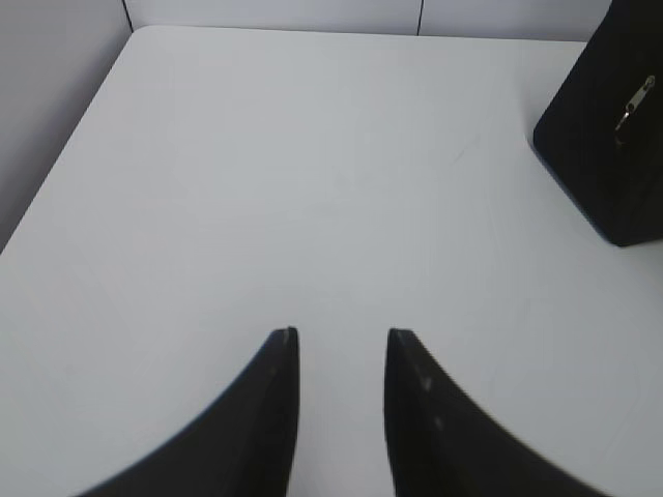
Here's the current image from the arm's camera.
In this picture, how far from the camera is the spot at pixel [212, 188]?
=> I'd say 19.5 inches.
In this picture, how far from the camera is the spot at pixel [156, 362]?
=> I'd say 15.1 inches.
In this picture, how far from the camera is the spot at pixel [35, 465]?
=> I'd say 13.1 inches.
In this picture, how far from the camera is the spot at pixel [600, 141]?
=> I'd say 17.5 inches.
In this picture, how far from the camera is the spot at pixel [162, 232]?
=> I'd say 18.1 inches.
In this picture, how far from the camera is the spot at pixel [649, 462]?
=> I'd say 13.5 inches.
